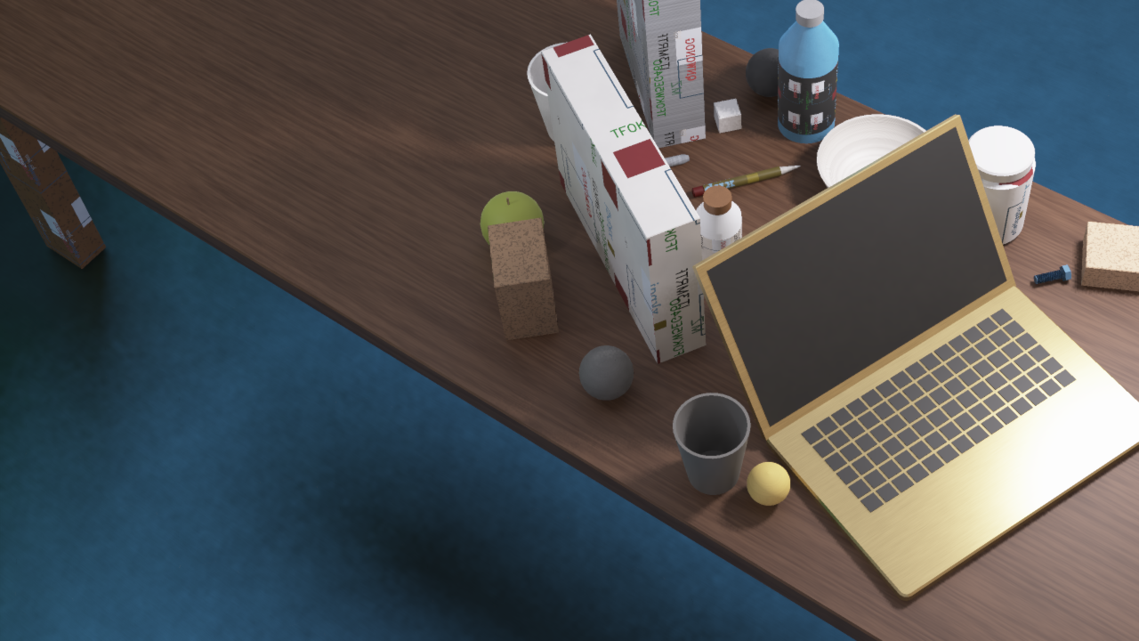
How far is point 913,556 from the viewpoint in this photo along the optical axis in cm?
157.2

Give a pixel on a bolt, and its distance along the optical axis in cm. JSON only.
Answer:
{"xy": [1054, 275], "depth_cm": 174.9}

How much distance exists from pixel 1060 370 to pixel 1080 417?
0.192ft

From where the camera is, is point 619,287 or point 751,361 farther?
point 619,287

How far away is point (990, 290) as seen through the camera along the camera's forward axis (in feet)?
5.689

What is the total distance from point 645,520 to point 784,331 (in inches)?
34.51

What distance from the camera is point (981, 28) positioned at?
117.89 inches

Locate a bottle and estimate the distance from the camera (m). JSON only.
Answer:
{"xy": [807, 76], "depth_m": 1.815}

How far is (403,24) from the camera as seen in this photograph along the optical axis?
2083 millimetres

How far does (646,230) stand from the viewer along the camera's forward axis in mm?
1576

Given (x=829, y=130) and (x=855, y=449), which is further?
(x=829, y=130)

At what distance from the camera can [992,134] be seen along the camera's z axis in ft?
5.670

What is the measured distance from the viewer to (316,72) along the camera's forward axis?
2.047m

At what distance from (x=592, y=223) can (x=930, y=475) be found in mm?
459

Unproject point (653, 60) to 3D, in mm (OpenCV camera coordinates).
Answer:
(92, -284, 1805)

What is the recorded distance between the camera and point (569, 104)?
168.7 cm

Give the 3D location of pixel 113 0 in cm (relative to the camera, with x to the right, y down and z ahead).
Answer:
(-59.8, -41.9, 216.0)

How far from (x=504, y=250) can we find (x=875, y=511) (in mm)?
466

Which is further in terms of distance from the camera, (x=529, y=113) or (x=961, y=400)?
(x=529, y=113)
